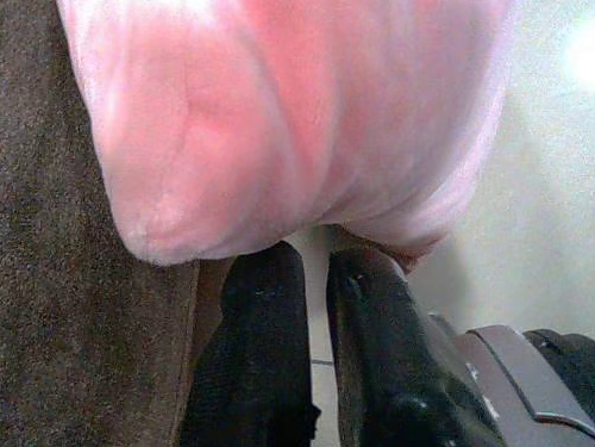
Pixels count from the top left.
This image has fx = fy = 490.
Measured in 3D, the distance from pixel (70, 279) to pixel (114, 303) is 17mm.
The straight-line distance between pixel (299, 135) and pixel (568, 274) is 395mm.
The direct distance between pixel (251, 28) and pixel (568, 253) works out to 404mm.
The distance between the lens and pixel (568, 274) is 395mm.
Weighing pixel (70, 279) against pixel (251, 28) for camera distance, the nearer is pixel (251, 28).
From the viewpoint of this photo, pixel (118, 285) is 139mm away.
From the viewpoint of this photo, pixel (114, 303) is 138mm away.
